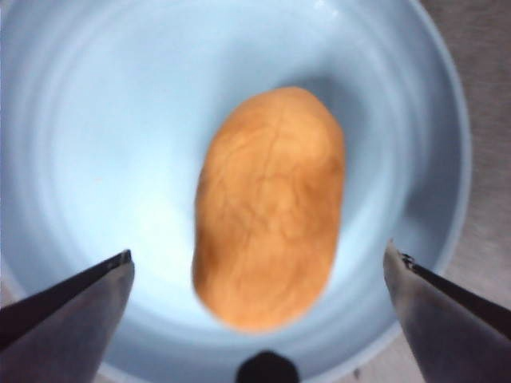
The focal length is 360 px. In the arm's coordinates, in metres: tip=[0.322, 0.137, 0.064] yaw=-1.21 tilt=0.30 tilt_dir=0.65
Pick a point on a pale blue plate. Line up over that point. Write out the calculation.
Pale blue plate: pixel (96, 120)
Where the gripper would land: (264, 276)
Offset right in the image ≈ -0.079 m
Offset up in the image ≈ 0.057 m
Image right, in the arm's axes = (cos(yaw), sin(yaw)) = (cos(-1.21), sin(-1.21)) = (0.353, -0.936)
Image up, in the arm's axes = (-sin(yaw), cos(yaw)) = (0.936, 0.353)
Move = offset right × image right + offset up × image up = -0.079 × (0.353, -0.936) + 0.057 × (0.936, 0.353) = (0.025, 0.094) m
Goal = tip + move = (0.322, 0.137) + (0.025, 0.094) = (0.347, 0.231) m
Length of the move = √(0.025² + 0.094²) = 0.097 m
Lined up before the move (within 0.02 m)? 0.097 ≥ 0.02, so no
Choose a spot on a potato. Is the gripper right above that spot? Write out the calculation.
Potato: pixel (271, 207)
Where the gripper would land: (264, 276)
Offset right in the image ≈ 0.003 m
Offset up in the image ≈ 0.025 m
Image right, in the arm's axes = (cos(yaw), sin(yaw)) = (cos(-1.21), sin(-1.21)) = (0.353, -0.936)
Image up, in the arm's axes = (-sin(yaw), cos(yaw)) = (0.936, 0.353)
Move = offset right × image right + offset up × image up = 0.003 × (0.353, -0.936) + 0.025 × (0.936, 0.353) = (0.024, 0.006) m
Goal = tip + move = (0.322, 0.137) + (0.024, 0.006) = (0.346, 0.143) m
Length of the move = √(0.024² + 0.006²) = 0.025 m
Lined up (within 0.02 m)? 0.025 ≥ 0.02, so no
